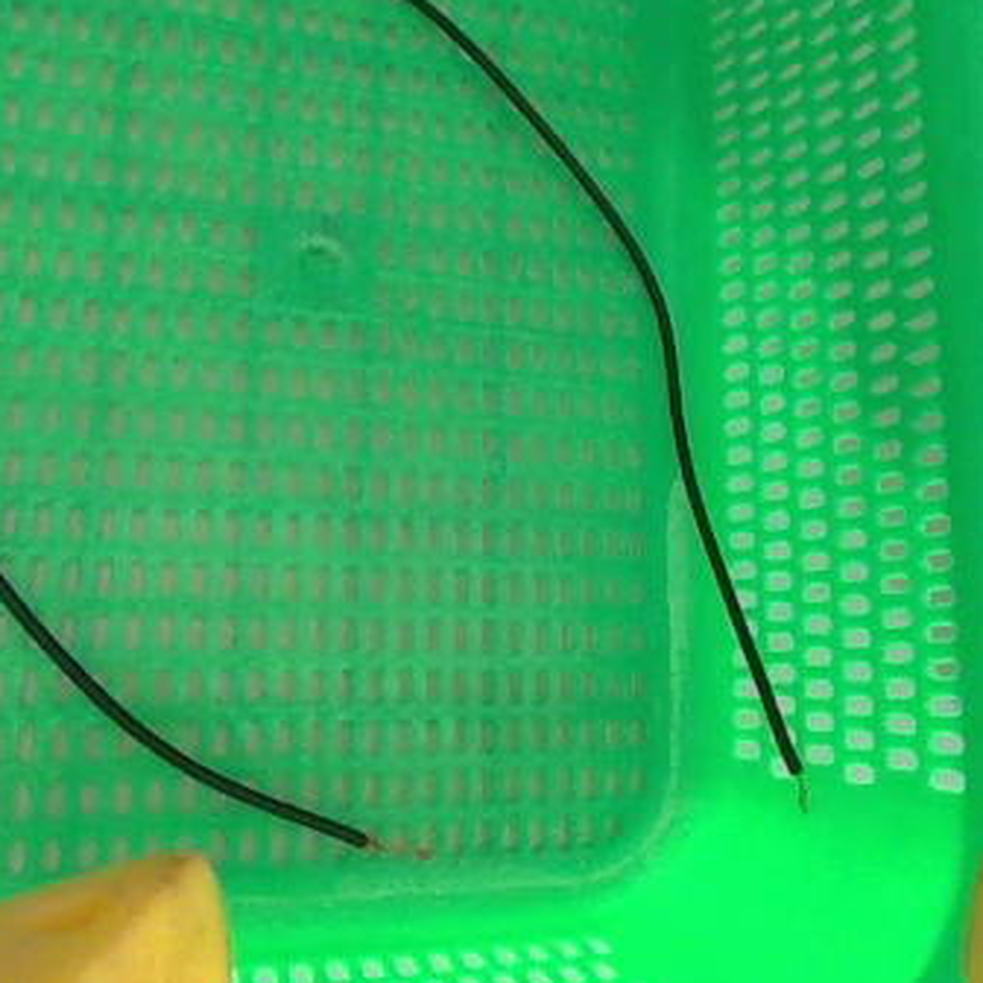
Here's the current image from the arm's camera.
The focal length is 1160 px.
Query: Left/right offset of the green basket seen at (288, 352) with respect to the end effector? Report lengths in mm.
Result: left by 71
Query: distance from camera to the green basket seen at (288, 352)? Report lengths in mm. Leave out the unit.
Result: 271
